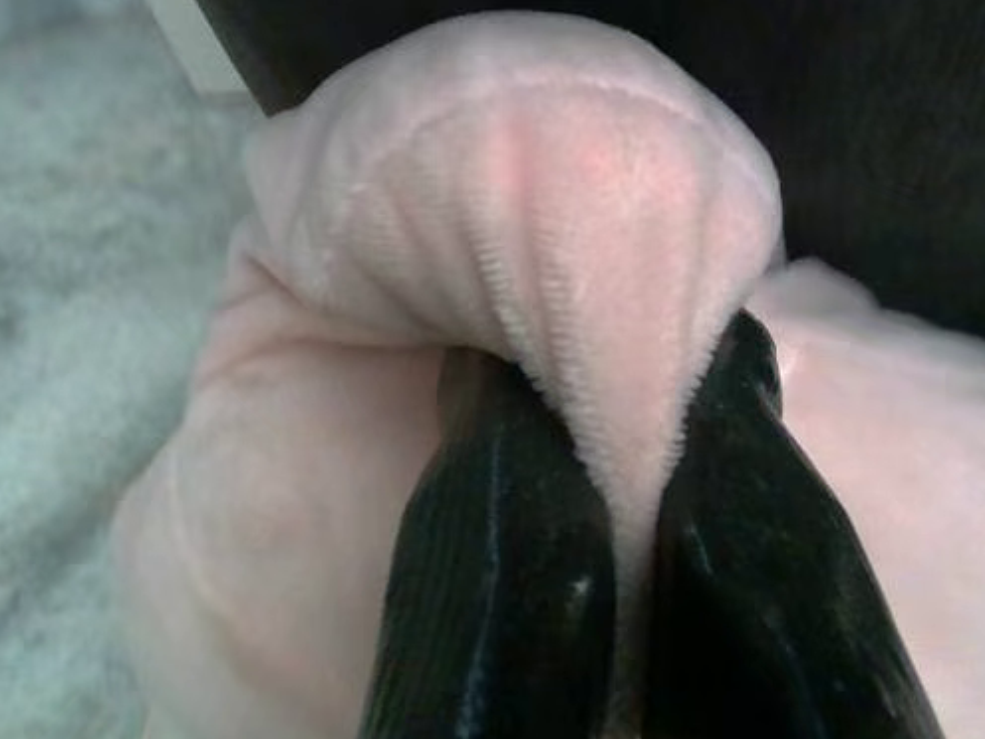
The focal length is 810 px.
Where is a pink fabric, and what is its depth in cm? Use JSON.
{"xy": [517, 187], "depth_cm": 6.6}
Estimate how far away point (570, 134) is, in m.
0.068
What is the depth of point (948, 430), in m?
0.122
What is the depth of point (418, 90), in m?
0.075
